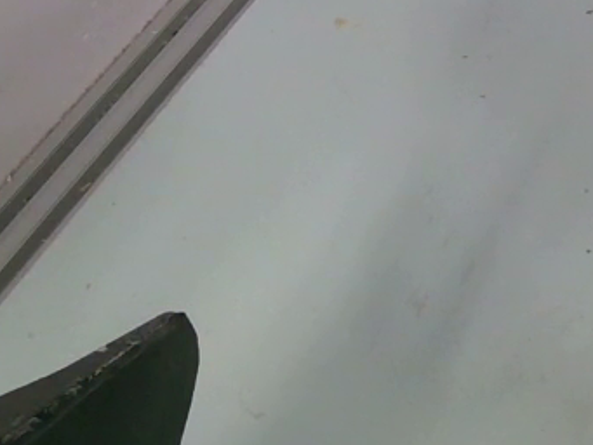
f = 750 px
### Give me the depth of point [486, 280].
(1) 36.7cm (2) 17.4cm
(1)

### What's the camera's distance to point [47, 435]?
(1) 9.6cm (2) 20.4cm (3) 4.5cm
(1)

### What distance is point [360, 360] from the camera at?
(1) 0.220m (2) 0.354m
(2)

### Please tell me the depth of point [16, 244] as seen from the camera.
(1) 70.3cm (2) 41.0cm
(2)

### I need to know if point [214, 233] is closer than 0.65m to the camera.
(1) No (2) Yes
(2)

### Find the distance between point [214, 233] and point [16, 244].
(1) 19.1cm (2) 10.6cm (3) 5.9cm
(2)

